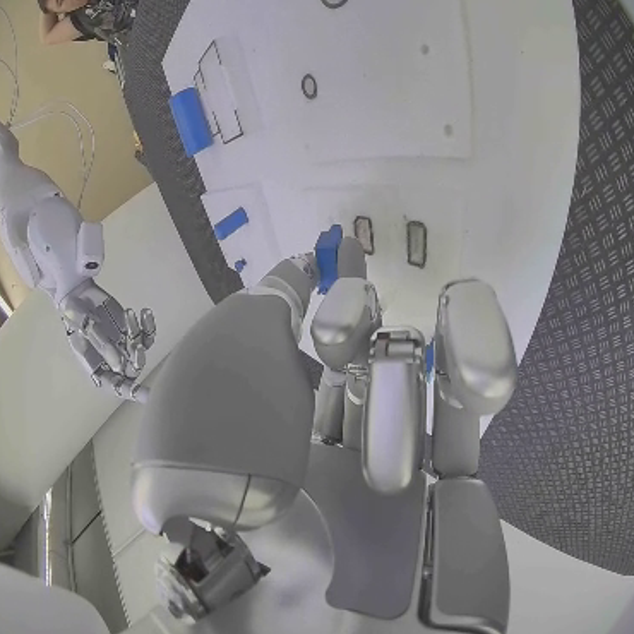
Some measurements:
How far off is pixel 175,317 from pixel 446,215 in meters? Reply in plain English. Straight-line distance, pixel 446,215 to pixel 175,317: 1.586m.
With pixel 372,191 as zero, what's the depth of pixel 204,244 in meters? Reply in plain English. With pixel 372,191 set to zero depth, pixel 204,244 sits at 0.299m.
Which sits closer to the camera, pixel 122,155 or pixel 148,257, in this frame? Reply in plain English. Between pixel 122,155 and pixel 148,257, the one closer to the camera is pixel 148,257.
Say which is nearer to the lens: pixel 257,204 or pixel 446,215. Reply in plain English. Between pixel 257,204 and pixel 446,215, the lens is nearest to pixel 446,215.
